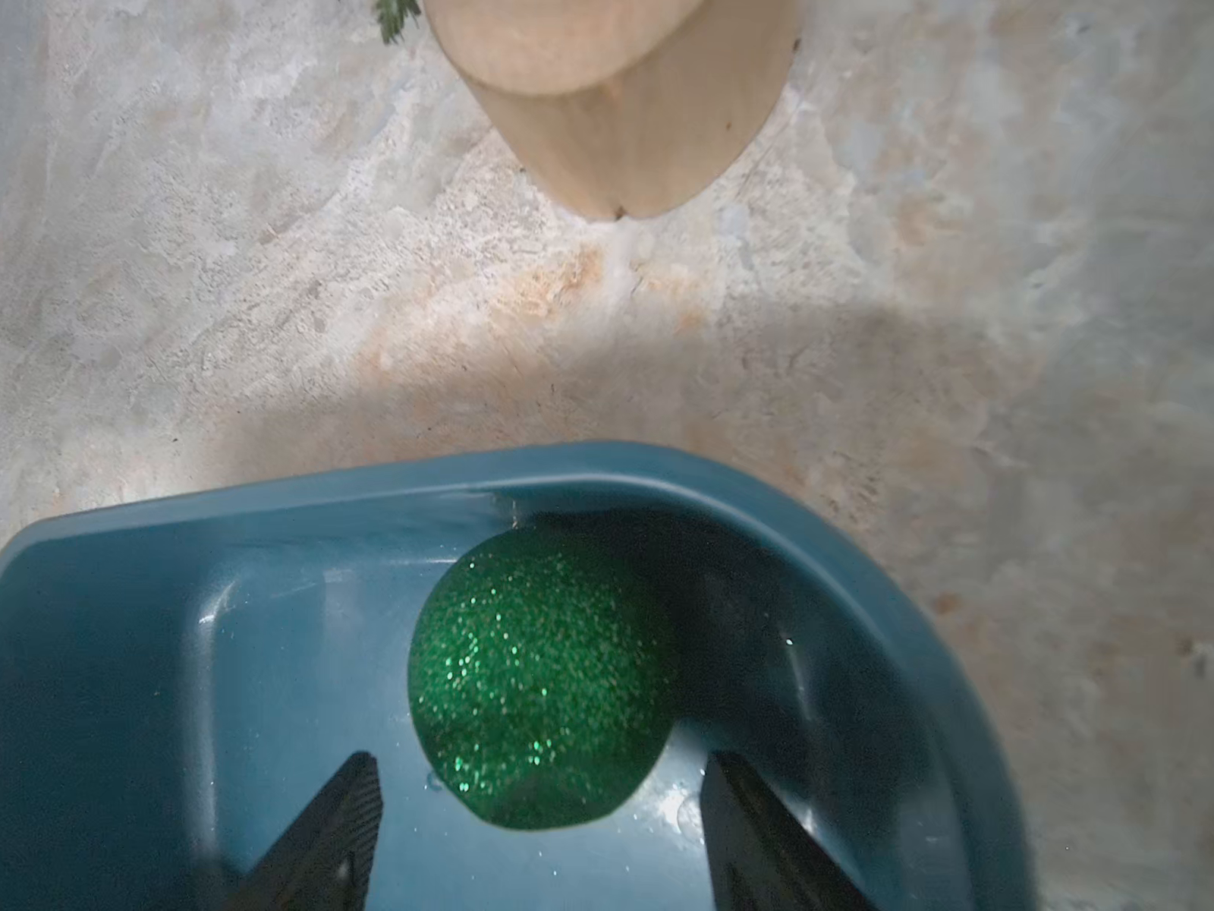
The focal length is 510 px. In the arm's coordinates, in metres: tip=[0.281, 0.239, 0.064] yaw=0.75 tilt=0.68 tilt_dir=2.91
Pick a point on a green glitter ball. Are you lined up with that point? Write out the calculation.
Green glitter ball: at (535, 679)
Going straight down, the gripper lands at: (545, 770)
Gap right in the image: about -0.002 m
Gap up in the image: about 0.015 m
Image right, in the arm's axes = (cos(yaw), sin(yaw)) = (cos(0.75), sin(0.75)) = (0.732, 0.682)
Image up, in the arm's axes = (-sin(yaw), cos(yaw)) = (-0.682, 0.732)
Move = gap right * image right + gap up * image up = -0.002 * (0.732, 0.682) + 0.015 * (-0.682, 0.732) = (-0.012, 0.010) m
New position = tip + move = (0.281, 0.239) + (-0.012, 0.010) = (0.269, 0.249) m
Length of the move = sqrt((-0.012)^2 + 0.010^2) = 0.016 m
Lined up (within 0.02 m)? 0.016 < 0.02, so yes
